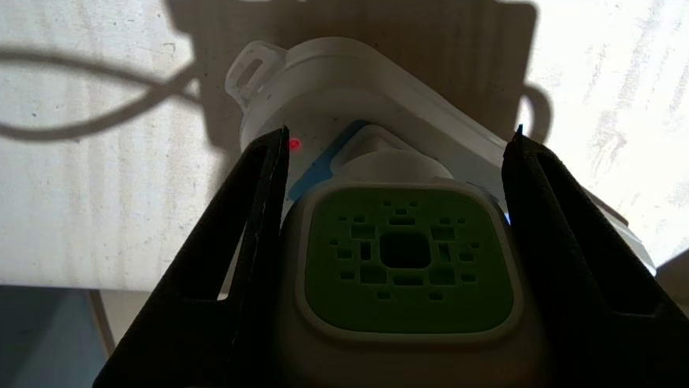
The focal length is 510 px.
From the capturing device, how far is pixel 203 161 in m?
0.207

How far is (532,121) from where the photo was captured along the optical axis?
0.198 meters

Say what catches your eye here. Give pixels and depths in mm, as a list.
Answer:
- white power strip (338, 75): 143 mm

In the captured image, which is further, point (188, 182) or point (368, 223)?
point (188, 182)

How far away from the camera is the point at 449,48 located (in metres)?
0.180

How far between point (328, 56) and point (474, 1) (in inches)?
2.28

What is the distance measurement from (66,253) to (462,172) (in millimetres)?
185

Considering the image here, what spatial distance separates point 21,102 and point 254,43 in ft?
0.303

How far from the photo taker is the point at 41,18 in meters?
0.171

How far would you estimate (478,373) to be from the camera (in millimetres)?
73

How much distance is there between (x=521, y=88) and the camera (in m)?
0.190

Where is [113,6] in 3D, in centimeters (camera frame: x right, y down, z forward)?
(-7.8, -6.3, 16.9)

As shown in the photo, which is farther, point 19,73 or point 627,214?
point 627,214

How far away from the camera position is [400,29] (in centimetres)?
17.5

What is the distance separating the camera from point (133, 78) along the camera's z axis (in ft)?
0.607

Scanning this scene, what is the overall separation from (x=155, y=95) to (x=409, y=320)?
0.486 feet

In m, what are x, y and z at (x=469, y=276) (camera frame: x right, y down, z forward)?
(0.020, 0.013, 0.084)

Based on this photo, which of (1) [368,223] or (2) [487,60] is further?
(2) [487,60]
